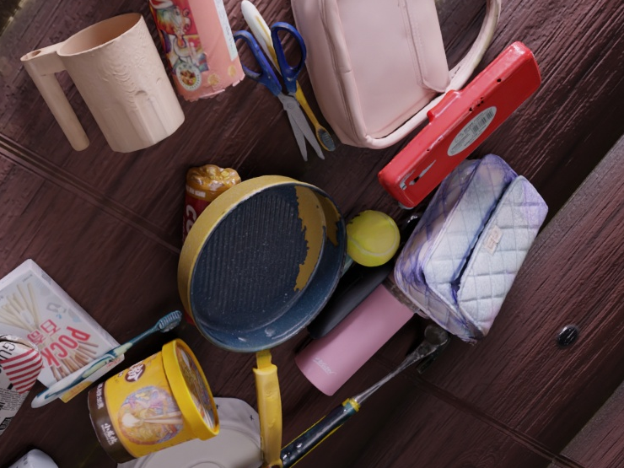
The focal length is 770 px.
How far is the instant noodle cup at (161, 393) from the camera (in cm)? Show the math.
Edge pixels: (94, 429), (209, 384)
Actual span across the view ≈ 14.0 cm
Span in the image = sqrt((209 - 94)^2 + (429 - 384)^2) = 123 px
Depth = focal length * actual span / span in the image = 770 * 14.0 / 123 = 87.6 cm
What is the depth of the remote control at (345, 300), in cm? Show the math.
Edge pixels: (312, 337), (391, 260)
Actual span across the view ≈ 13.2 cm
Span in the image = sqrt((391 - 312)^2 + (337 - 260)^2) = 110 px
Depth = focal length * actual span / span in the image = 770 * 13.2 / 110 = 92.4 cm
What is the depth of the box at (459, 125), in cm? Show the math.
Edge pixels: (387, 192), (531, 51)
Actual span across the view ≈ 21.9 cm
Span in the image = sqrt((531 - 387)^2 + (192 - 51)^2) = 202 px
Depth = focal length * actual span / span in the image = 770 * 21.9 / 202 = 83.5 cm
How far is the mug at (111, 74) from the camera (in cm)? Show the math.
Edge pixels: (80, 30), (133, 152)
Actual span across the view ≈ 12.5 cm
Span in the image = sqrt((133 - 80)^2 + (152 - 30)^2) = 133 px
Depth = focal length * actual span / span in the image = 770 * 12.5 / 133 = 72.4 cm
